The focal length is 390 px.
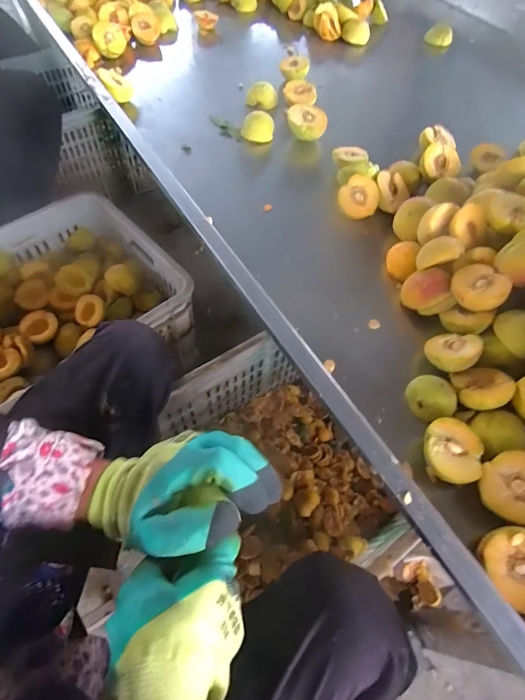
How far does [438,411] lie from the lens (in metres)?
0.41

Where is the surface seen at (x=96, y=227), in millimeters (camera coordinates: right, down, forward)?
(-358, -266, 838)

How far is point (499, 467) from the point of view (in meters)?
0.38

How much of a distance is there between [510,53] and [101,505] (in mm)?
1402

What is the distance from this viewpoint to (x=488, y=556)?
13.12 inches

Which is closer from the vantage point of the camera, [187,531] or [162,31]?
[187,531]

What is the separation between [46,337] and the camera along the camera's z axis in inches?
27.27

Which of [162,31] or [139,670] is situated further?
[162,31]

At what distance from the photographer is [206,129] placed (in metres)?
0.71

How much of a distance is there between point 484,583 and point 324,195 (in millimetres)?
566

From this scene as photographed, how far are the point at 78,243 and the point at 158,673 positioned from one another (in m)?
0.82

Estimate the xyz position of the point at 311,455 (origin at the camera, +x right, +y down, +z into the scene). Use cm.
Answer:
(9.3, 19.7, 72.6)

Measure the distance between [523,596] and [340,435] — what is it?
504 mm

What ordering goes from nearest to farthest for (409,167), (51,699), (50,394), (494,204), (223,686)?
(223,686) → (51,699) → (50,394) → (494,204) → (409,167)

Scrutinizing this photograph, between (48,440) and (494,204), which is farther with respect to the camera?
(494,204)

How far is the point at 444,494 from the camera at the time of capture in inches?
16.48

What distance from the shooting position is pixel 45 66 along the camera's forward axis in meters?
1.12

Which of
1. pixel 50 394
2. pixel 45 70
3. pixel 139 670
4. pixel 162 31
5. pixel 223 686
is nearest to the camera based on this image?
pixel 139 670

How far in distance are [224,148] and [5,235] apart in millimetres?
446

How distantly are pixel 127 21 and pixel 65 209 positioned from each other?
464mm

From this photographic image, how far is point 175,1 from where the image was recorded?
40.12 inches

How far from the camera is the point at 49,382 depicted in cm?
39.3

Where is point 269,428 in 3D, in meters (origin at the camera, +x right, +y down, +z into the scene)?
(0.013, 0.150, 0.742)
